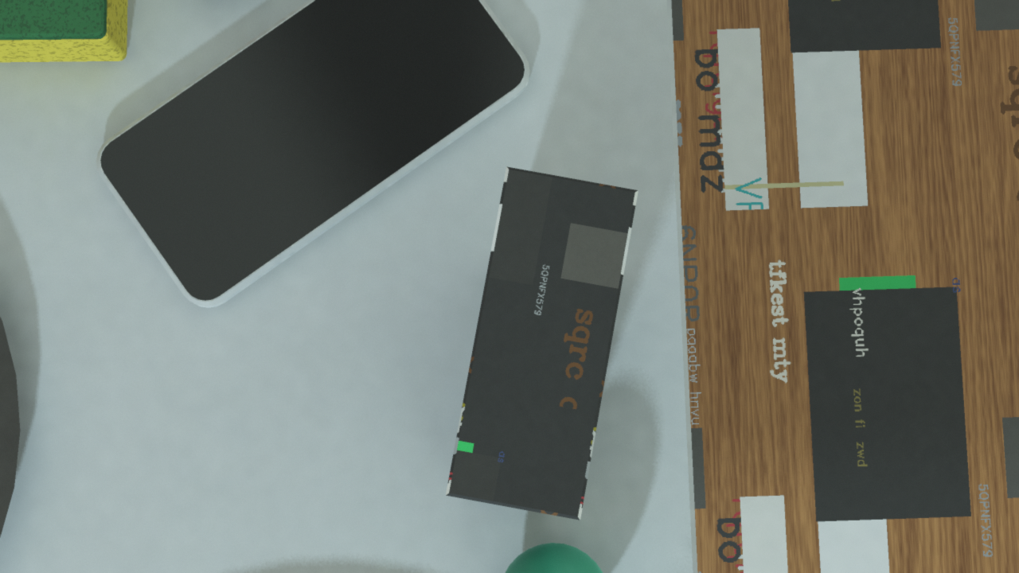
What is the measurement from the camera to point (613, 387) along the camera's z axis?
61.6 centimetres

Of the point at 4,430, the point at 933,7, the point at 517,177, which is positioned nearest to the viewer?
the point at 517,177

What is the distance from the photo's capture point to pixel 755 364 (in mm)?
1318

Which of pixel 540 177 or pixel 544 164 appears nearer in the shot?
pixel 540 177

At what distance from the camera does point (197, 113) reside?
24.36 inches

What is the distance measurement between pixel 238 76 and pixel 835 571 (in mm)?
828

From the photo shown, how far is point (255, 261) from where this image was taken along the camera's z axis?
0.61 metres

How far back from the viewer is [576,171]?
0.62m

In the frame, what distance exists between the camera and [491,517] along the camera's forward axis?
24.04 inches

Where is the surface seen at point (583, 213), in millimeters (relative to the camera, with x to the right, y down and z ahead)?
(20, -20, 444)

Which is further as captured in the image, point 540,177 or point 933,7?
point 933,7

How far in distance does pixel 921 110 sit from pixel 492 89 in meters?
0.80

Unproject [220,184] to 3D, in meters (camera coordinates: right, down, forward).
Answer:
(-0.108, -0.038, 0.616)

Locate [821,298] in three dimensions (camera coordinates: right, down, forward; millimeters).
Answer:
(252, 9, 1324)

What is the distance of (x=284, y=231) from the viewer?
0.61m

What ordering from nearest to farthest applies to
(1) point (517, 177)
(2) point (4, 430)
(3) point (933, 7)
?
(1) point (517, 177), (2) point (4, 430), (3) point (933, 7)

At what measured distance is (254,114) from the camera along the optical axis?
0.62 meters

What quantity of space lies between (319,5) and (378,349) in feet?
0.43

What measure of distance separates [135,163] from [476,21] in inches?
5.47

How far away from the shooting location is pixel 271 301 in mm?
619

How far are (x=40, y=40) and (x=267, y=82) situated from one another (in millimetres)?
83

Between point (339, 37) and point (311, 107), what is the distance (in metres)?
0.03
